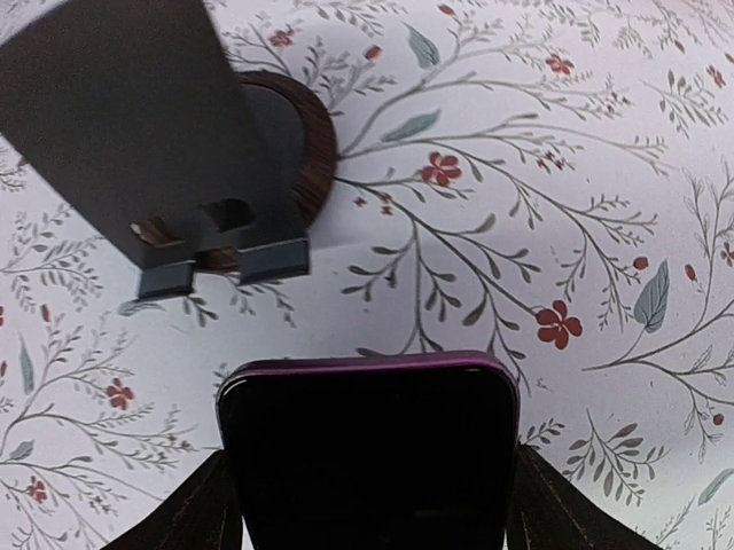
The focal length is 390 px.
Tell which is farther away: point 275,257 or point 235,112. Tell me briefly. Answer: The more distant is point 275,257.
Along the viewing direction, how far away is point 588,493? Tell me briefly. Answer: Maybe 12.0 cm.
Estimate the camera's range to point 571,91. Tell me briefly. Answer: It's 15.4 cm away.
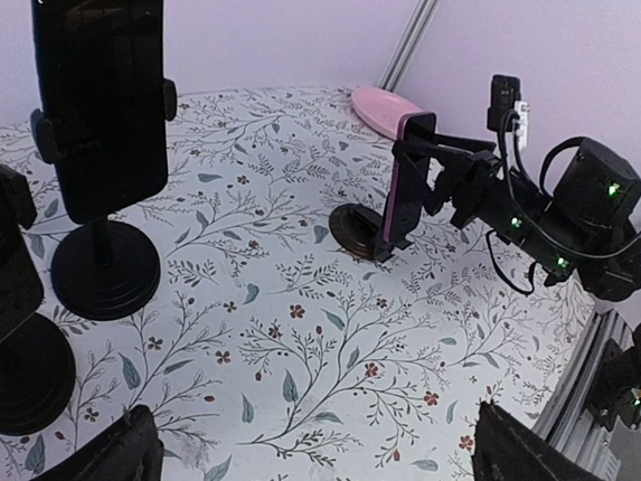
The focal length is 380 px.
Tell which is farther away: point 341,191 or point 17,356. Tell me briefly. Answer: The more distant is point 341,191.
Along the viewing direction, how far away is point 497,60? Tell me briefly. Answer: Maybe 67.2 cm.
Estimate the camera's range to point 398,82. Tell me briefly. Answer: It's 87.7 cm away.
